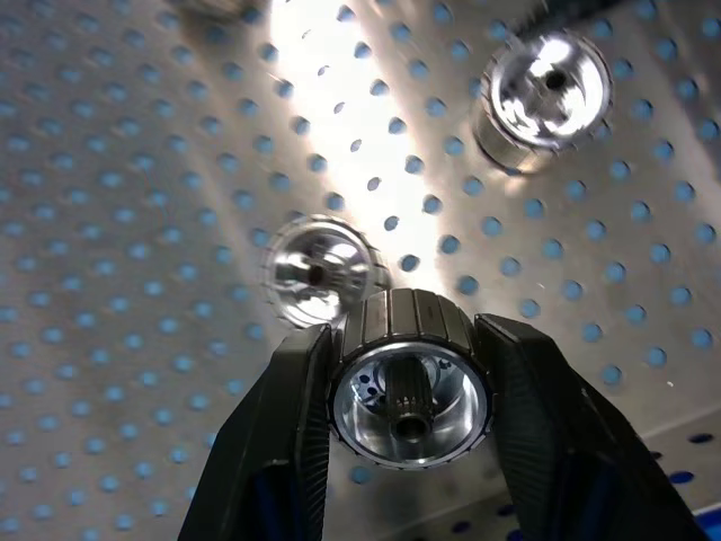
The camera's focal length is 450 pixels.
Question: What's the as-the-crow-flies distance from the spot at (68, 131) to the spot at (156, 176) in centimetres?
Answer: 4.7 cm

Question: Quick check: how far is the held roller at (409, 395) from the spot at (630, 166) in centimetres?
Answer: 13.1 cm

Question: What's the as-the-crow-flies distance from the spot at (54, 100) to the spot at (610, 32) in centimetres?
Answer: 22.7 cm

